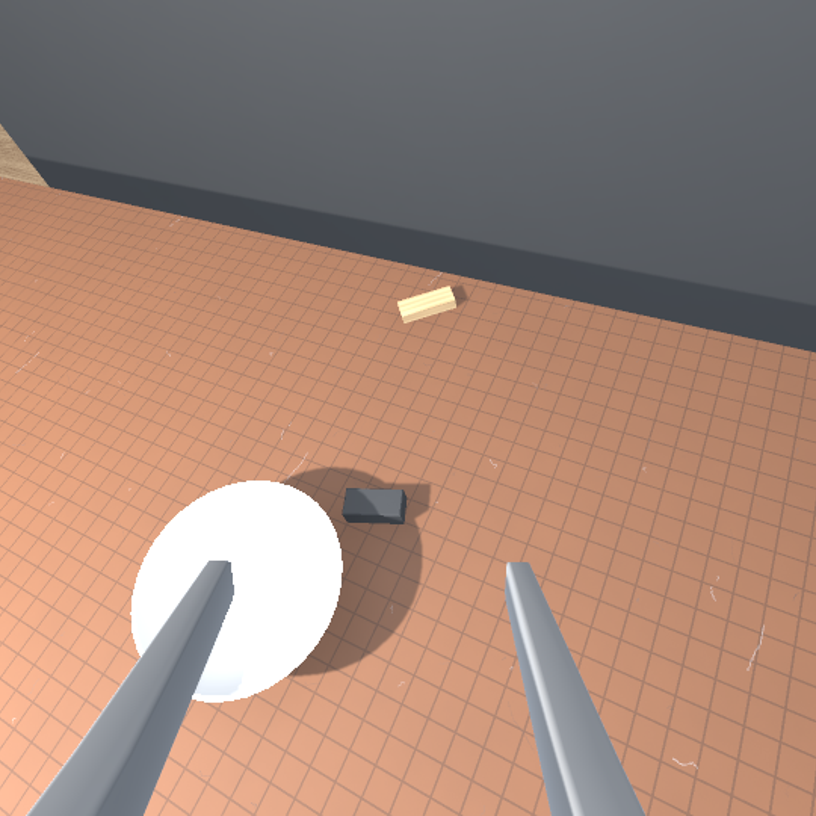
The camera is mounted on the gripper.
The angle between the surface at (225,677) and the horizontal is 50°.
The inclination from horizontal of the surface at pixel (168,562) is 59°.
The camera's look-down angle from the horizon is 56°.
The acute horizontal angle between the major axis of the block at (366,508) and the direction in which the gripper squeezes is 6°.
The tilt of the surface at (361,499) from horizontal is 0°.
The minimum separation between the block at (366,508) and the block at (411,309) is 7 inches.
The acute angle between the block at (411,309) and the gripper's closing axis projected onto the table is 14°.
